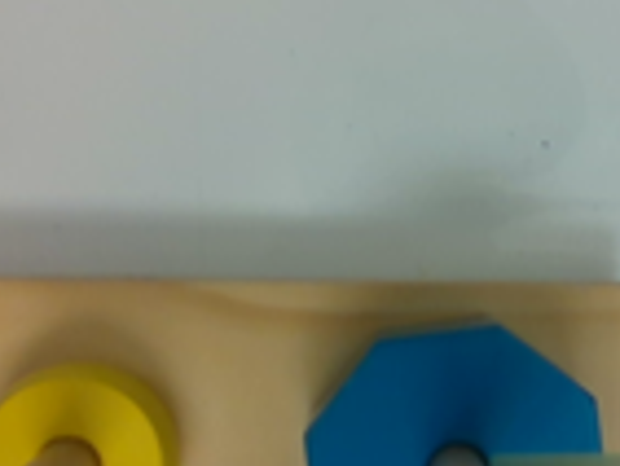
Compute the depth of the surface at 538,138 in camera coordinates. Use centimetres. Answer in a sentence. From where the picture was taken, the surface at 538,138 is about 36 cm away.
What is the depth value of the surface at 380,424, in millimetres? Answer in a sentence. The range from the camera to the surface at 380,424 is 313 mm.
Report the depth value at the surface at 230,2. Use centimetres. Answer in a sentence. The depth of the surface at 230,2 is 36 cm.
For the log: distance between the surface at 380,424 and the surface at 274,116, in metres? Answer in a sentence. The surface at 274,116 lies at a distance from the surface at 380,424 of about 0.09 m.
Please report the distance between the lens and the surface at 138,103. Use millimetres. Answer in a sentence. Measured from the camera, the surface at 138,103 is 365 mm away.
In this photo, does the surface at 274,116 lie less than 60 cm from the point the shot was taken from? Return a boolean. true
